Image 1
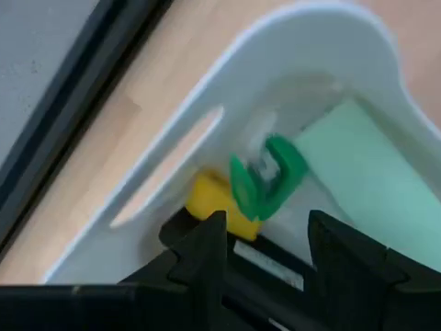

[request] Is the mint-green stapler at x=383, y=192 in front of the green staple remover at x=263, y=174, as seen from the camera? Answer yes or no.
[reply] Yes.
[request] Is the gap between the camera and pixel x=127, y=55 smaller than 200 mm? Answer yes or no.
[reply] Yes.
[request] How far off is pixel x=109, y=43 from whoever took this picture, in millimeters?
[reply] 142
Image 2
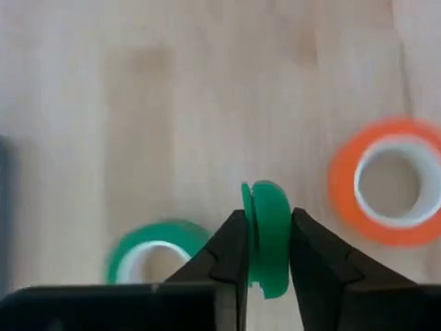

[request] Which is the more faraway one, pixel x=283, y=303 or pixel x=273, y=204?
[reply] pixel x=283, y=303
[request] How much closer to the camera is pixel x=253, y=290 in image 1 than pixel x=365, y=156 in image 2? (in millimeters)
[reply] 21
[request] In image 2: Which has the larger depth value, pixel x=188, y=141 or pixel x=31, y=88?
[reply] pixel x=31, y=88
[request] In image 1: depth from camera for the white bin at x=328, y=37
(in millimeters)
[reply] 78
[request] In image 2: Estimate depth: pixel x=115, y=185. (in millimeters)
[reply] 192
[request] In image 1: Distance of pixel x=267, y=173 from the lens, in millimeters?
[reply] 127
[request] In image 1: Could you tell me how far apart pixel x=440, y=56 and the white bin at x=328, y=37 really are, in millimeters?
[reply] 82
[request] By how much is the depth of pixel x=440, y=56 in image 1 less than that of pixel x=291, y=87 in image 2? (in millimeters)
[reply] 52
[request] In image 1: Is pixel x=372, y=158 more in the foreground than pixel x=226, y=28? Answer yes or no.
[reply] Yes.
